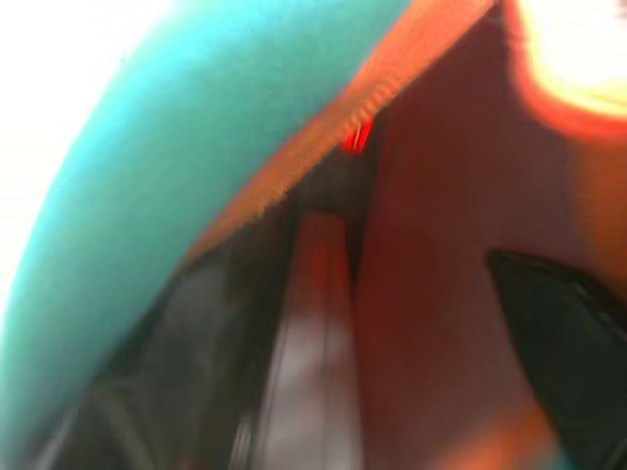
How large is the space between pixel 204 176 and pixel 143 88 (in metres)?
0.017

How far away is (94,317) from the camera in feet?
0.210

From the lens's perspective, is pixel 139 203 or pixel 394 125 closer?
pixel 139 203

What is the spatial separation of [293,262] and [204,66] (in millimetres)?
46

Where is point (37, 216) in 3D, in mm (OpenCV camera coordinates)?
(-46, -3, 63)

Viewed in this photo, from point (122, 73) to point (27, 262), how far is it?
0.036m

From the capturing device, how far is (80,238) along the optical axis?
0.206 feet

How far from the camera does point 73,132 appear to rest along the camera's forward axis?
0.063 metres

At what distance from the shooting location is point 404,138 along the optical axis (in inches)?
4.11

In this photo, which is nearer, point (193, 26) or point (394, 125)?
point (193, 26)

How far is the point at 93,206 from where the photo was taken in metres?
0.063

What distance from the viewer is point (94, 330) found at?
64 millimetres

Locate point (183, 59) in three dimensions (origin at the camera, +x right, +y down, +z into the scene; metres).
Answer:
(-0.021, -0.028, 0.061)

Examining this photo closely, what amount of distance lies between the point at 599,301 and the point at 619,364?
0.035 feet

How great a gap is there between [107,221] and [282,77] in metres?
0.037

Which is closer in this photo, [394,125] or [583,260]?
[583,260]

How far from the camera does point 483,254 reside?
0.090 metres

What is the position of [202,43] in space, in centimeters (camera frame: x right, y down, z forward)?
(-1.8, -3.0, 6.0)

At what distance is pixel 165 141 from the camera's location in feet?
0.205

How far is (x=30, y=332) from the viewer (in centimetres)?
6.5
